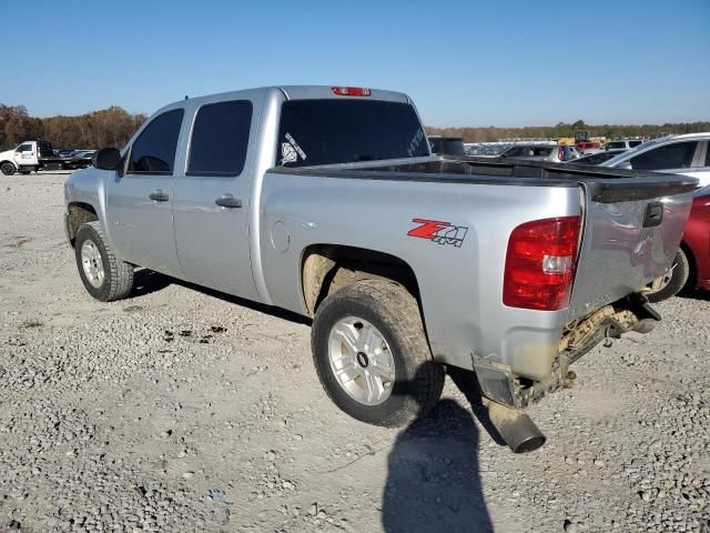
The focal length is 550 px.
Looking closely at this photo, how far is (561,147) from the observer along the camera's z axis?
21.0 metres

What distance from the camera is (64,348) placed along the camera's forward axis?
4.62 meters

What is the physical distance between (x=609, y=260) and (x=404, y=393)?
50.4 inches

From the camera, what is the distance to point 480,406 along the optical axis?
3527 mm

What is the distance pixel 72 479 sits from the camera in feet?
9.35

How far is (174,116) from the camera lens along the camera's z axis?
4660 millimetres

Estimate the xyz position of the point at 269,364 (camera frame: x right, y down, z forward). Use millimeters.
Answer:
(-662, 756, 4230)

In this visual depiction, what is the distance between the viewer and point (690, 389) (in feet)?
12.2

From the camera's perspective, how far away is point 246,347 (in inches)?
180

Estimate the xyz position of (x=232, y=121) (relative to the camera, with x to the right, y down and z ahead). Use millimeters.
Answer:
(-899, -1062, 4031)

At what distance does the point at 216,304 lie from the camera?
571cm

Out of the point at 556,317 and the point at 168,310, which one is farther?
the point at 168,310

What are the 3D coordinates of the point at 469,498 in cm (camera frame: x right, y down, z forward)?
(56, 113, 267)

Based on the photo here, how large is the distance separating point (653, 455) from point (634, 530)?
68cm

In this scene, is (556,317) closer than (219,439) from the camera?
Yes

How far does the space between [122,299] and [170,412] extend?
9.24ft

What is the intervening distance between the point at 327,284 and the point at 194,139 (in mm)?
1663

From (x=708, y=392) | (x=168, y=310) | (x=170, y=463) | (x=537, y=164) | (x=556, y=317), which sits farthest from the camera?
(x=168, y=310)

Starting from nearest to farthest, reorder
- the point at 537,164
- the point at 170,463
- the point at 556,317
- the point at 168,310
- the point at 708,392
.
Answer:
1. the point at 556,317
2. the point at 170,463
3. the point at 708,392
4. the point at 537,164
5. the point at 168,310

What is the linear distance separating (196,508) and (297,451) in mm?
642

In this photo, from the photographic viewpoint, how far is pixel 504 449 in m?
3.08

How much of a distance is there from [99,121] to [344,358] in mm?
74791

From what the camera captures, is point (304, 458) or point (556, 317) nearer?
point (556, 317)
